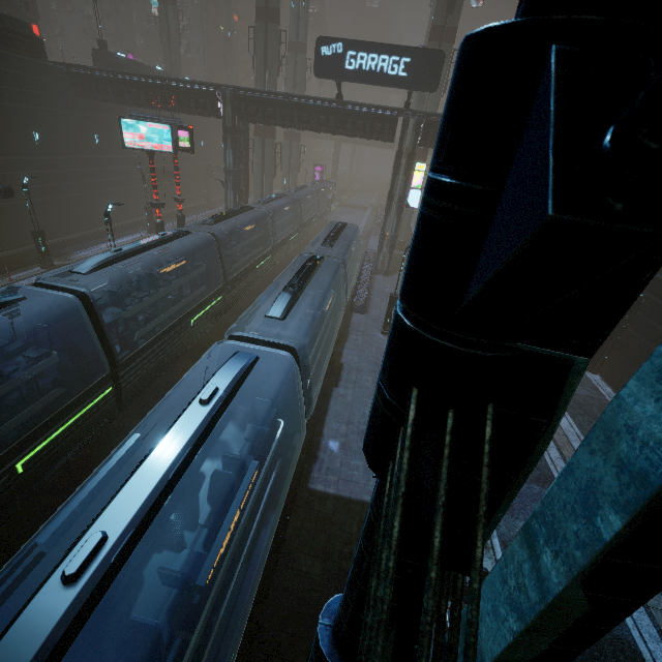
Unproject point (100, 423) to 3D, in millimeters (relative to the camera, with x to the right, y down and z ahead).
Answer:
(-7752, 3118, 11148)

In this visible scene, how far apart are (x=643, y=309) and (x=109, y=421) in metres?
24.3

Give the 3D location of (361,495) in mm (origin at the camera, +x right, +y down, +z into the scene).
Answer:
(961, 5199, 10430)

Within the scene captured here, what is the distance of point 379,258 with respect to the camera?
2830 cm

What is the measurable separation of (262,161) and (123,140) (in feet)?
63.6

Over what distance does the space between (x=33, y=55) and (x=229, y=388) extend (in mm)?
32533

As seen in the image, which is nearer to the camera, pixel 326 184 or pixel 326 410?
pixel 326 410

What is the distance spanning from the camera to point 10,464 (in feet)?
26.8

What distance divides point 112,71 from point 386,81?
21242 mm

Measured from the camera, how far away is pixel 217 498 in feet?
19.4

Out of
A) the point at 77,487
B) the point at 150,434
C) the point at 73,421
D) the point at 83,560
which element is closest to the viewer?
the point at 83,560

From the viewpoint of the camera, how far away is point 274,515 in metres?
7.32

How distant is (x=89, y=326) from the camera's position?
1002 cm

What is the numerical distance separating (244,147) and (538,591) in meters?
32.8

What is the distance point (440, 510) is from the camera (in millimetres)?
898

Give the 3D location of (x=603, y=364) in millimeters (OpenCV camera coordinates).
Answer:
(15452, 1906, 18766)

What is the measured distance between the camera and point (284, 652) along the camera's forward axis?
23.1ft

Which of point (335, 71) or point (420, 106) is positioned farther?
point (420, 106)

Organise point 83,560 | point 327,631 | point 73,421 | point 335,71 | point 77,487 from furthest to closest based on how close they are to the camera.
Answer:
point 335,71, point 77,487, point 73,421, point 83,560, point 327,631

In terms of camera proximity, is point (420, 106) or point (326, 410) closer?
point (326, 410)

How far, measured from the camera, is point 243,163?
1116 inches

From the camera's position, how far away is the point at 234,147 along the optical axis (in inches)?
1030

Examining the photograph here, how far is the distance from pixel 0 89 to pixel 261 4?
71.2 feet
